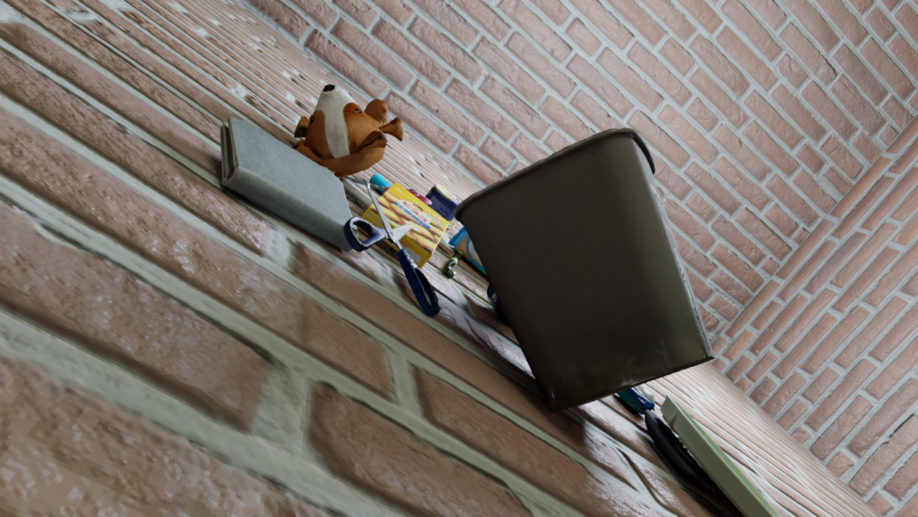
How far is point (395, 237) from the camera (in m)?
0.631
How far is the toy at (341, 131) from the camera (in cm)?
86.0
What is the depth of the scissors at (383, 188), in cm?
88.5
